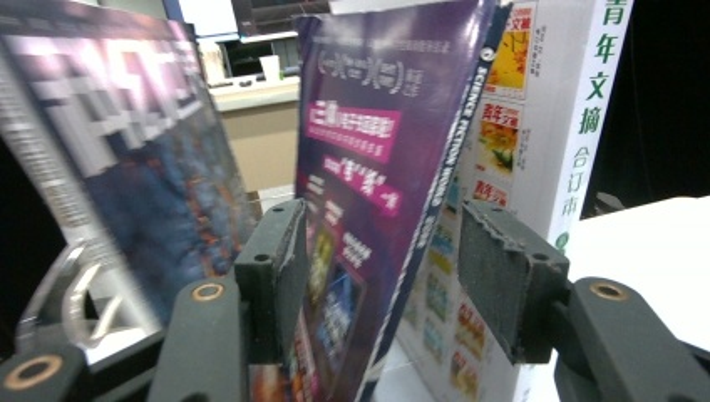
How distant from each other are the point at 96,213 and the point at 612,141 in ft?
5.207

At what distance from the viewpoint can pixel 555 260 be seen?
71mm

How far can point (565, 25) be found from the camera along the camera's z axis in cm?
11.8

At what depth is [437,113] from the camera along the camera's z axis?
0.107 metres

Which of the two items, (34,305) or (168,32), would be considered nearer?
(34,305)

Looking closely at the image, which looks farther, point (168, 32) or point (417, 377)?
point (417, 377)

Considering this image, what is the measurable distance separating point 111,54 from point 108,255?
0.255ft

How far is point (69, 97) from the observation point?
108mm

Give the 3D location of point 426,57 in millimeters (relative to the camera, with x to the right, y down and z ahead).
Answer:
(23, -45, 112)

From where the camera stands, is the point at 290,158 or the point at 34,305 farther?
the point at 290,158

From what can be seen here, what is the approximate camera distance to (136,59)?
15.3 cm

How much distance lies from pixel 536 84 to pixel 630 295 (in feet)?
0.305

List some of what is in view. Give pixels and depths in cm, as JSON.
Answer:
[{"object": "white volume", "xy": [571, 109], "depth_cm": 12.2}, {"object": "purple magazine", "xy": [369, 168], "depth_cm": 13.9}]

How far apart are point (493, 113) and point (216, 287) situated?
13.2cm

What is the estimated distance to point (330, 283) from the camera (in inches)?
6.34

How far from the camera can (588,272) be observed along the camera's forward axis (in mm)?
363

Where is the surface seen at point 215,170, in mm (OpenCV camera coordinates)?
(-81, -18, 213)

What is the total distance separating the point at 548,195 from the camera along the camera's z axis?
0.139 meters
